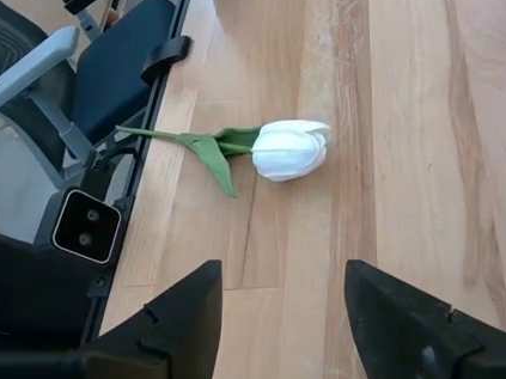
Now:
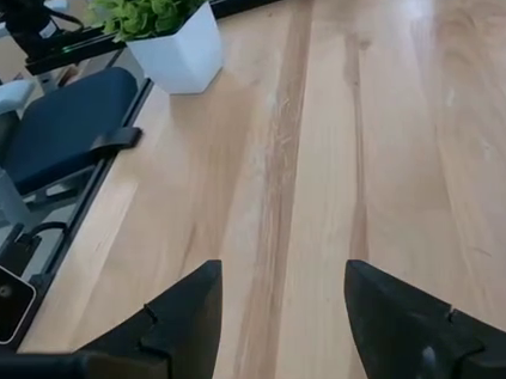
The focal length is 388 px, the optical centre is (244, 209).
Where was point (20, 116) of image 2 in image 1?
[75, 69]
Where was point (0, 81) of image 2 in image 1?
[47, 35]
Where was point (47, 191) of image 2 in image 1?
[115, 137]
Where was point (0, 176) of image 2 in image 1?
[70, 128]
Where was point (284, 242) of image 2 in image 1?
[366, 114]
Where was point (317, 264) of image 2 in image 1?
[410, 130]
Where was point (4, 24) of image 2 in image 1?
out of view
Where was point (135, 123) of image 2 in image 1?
[183, 32]
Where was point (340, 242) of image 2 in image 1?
[435, 97]
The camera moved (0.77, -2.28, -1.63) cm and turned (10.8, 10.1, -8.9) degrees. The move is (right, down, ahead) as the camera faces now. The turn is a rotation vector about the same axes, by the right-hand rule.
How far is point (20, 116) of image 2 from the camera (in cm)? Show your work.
In image 1: (75, 69)
Lens distortion: small
Without the rotation = (75, 69) rotated by (-10.8, -10.1, 8.9) degrees = (19, 108)
Parallax in y = 108 - 116 = -8 px, too small to triangulate
Depth by eye ≈ 133.1 cm
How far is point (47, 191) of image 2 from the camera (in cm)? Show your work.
In image 1: (115, 137)
Lens distortion: small
Without the rotation = (115, 137) rotated by (-10.8, -10.1, 8.9) degrees = (46, 183)
Parallax in y = 183 - 191 = -8 px, too small to triangulate
Depth by eye ≈ 106.6 cm
